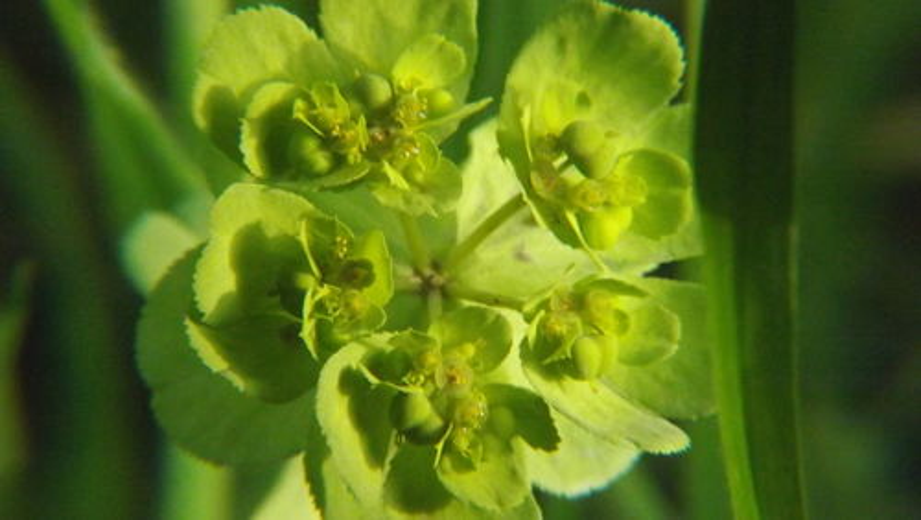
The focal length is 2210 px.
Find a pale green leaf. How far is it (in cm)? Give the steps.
Pixel: (209, 391)
Edge pixels: (144, 308), (268, 460)
Size in pixels = √((268 - 144)² + (460 - 308)²) = 196 px
True size ≈ 1.0 cm
Depth = focal length · true size / size in pixels = 2210 · 1.0 / 196 = 11.3 cm
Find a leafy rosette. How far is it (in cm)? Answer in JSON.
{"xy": [282, 290], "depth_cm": 11.1}
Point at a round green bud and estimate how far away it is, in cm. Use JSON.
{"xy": [584, 146], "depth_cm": 11.2}
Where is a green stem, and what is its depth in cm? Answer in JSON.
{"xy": [483, 231], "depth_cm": 11.8}
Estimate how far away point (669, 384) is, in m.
0.116
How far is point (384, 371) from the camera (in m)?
0.110
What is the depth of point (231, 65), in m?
0.113
